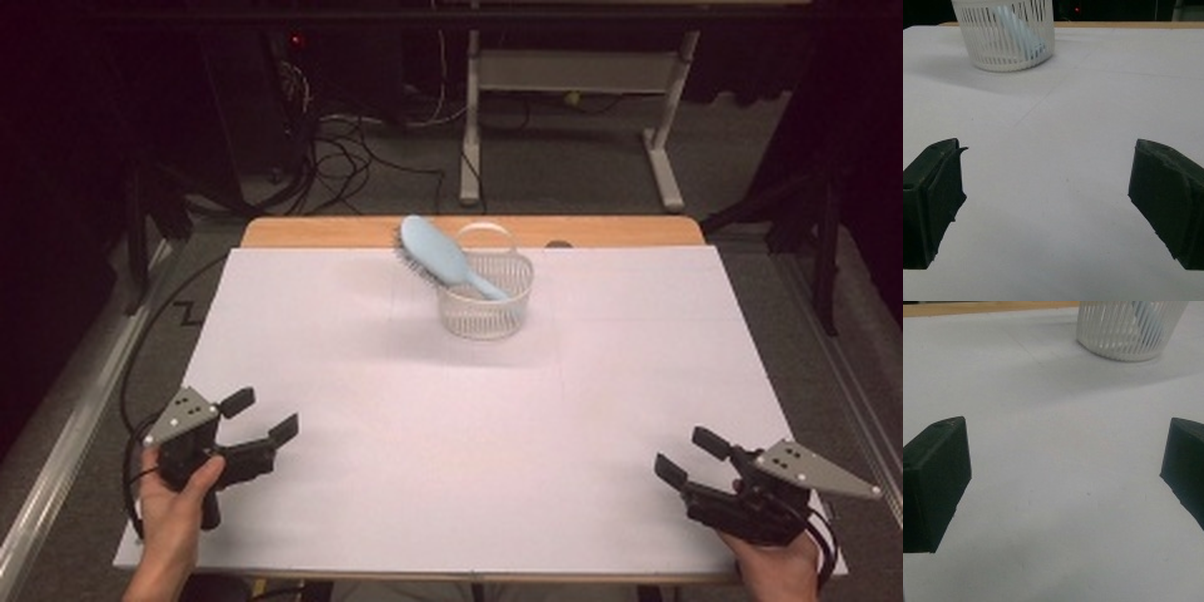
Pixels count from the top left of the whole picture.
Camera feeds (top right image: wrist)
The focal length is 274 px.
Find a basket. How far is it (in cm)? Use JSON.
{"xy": [1005, 34], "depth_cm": 31.7}
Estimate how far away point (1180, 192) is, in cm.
7.6
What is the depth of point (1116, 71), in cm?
30.5
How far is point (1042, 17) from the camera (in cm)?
32.1
